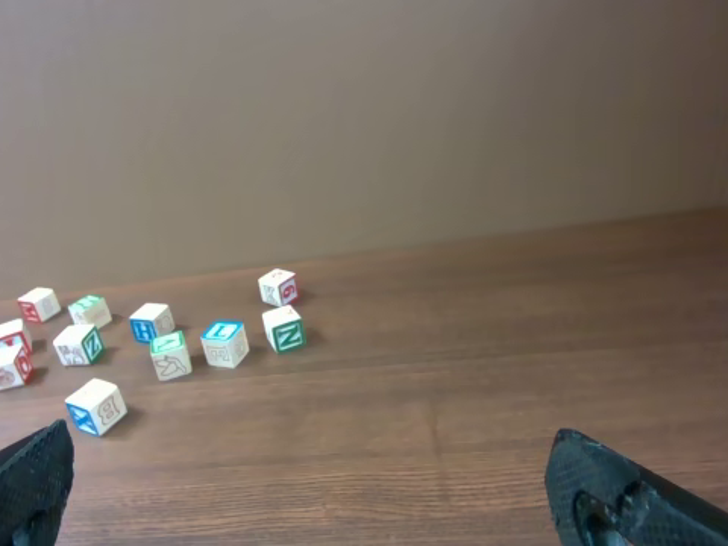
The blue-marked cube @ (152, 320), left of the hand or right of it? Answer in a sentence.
Compared with the jaws, the blue-marked cube @ (152, 320) is off to the left.
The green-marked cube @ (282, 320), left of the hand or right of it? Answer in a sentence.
Compared with the jaws, the green-marked cube @ (282, 320) is off to the left.
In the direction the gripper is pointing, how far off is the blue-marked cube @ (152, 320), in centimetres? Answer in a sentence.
For the fingertips to be even with the blue-marked cube @ (152, 320), the arm must advance 35.4 cm.
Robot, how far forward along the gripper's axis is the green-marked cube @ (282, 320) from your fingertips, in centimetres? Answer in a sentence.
Moving straight along its axis, the tool tip reaches the level of the green-marked cube @ (282, 320) after 32.0 cm.
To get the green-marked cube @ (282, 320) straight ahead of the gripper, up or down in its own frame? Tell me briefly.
You'd move down.
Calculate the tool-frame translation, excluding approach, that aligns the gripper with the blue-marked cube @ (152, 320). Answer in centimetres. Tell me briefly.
It's 16.1 cm left and 17.8 cm down.
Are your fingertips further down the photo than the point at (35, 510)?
No.
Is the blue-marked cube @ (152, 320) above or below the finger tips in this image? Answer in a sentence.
In the image, the blue-marked cube @ (152, 320) is above the finger tips.
